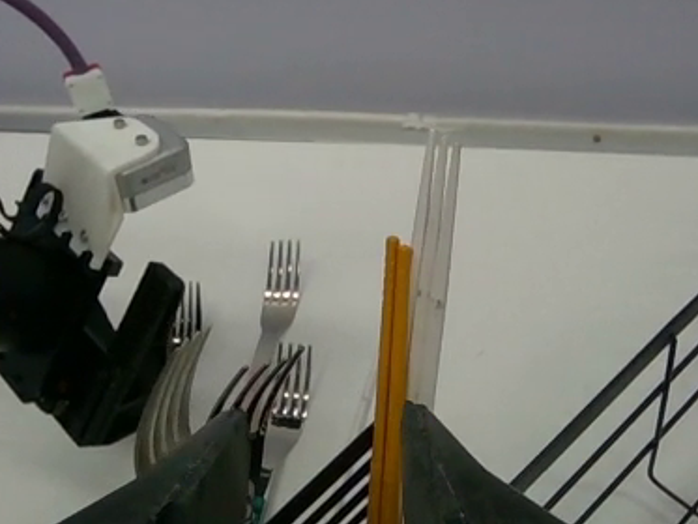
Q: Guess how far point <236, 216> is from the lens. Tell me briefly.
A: Estimated at 57.6 cm.
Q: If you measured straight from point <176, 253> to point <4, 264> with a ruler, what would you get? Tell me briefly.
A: Around 22.4 cm, point to point.
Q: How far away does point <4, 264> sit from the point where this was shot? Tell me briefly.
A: The camera is 33.9 cm from point <4, 264>.
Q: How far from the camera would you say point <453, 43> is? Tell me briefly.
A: Its depth is about 56.9 cm.
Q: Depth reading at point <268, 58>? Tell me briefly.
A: Close to 62.3 cm.
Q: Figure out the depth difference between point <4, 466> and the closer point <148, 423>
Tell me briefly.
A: by 6.7 cm
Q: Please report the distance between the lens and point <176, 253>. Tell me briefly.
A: I'd say 56.1 cm.
